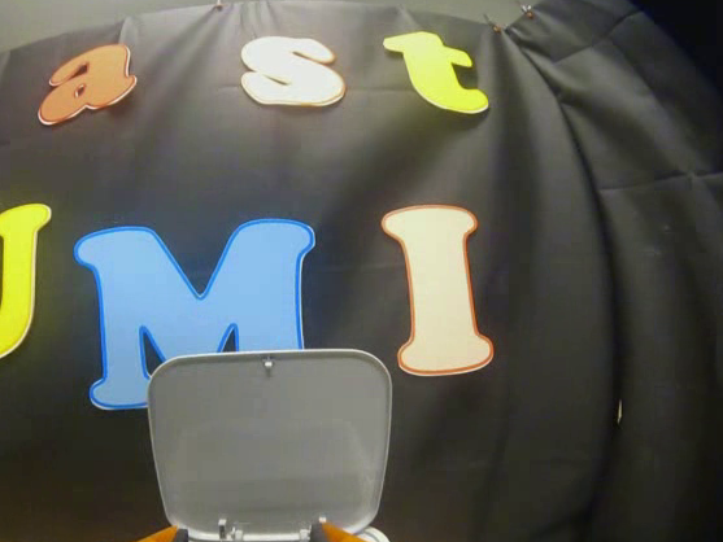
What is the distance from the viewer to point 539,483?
0.632m

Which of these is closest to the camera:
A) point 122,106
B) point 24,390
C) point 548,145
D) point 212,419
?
point 212,419

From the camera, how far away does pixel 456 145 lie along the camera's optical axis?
0.756 meters

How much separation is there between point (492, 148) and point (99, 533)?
3.500 ft

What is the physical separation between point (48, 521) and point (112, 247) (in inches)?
21.33

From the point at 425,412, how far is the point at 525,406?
0.638ft

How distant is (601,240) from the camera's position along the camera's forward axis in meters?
0.768

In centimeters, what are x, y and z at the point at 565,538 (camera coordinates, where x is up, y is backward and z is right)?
(-54.8, -60.5, 46.3)

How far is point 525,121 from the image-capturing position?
0.825 m

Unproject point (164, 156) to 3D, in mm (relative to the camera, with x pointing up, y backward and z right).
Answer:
(221, -590, -292)

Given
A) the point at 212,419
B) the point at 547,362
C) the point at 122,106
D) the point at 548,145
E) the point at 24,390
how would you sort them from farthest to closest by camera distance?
1. the point at 548,145
2. the point at 547,362
3. the point at 122,106
4. the point at 24,390
5. the point at 212,419

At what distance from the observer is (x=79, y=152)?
54.9 centimetres

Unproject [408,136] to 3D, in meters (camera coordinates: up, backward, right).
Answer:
(0.279, -0.731, 0.097)

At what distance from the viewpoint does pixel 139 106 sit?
0.595m

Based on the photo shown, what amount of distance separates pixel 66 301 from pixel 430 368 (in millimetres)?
573

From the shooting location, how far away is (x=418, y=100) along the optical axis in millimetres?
766

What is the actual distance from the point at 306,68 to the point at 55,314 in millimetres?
666

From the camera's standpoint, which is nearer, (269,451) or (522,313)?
(269,451)

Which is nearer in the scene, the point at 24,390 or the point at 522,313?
the point at 24,390

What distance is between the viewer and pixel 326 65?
73.5 centimetres

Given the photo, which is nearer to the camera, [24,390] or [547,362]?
[24,390]

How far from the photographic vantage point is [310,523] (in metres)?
0.291

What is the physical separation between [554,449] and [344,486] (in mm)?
540
